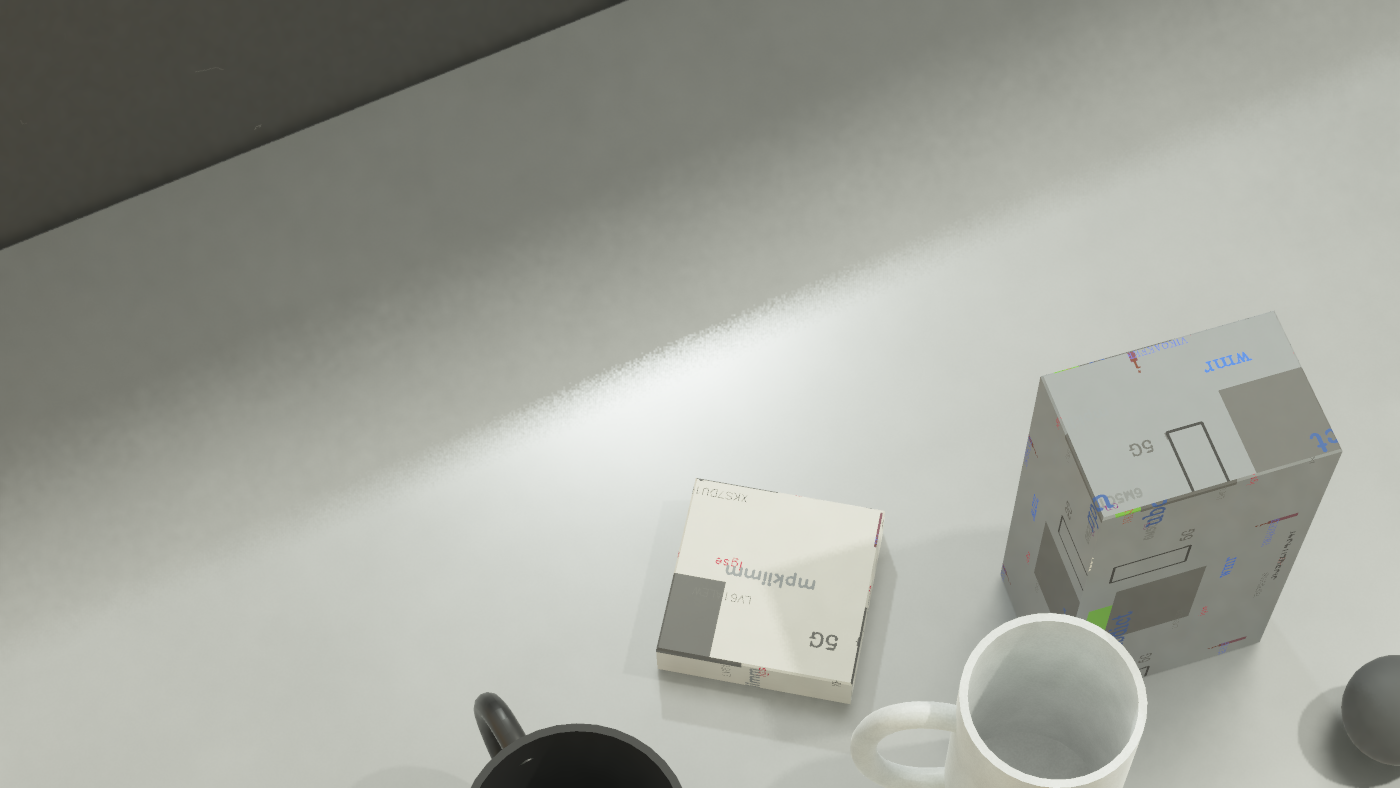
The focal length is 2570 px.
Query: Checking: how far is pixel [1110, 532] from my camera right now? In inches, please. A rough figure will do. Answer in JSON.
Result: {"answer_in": 35}
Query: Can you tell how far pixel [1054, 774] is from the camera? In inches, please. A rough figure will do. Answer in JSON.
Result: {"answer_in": 40}
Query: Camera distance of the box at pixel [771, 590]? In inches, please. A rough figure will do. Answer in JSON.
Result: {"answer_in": 40}
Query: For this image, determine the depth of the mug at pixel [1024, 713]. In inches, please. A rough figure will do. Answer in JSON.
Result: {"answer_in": 39}
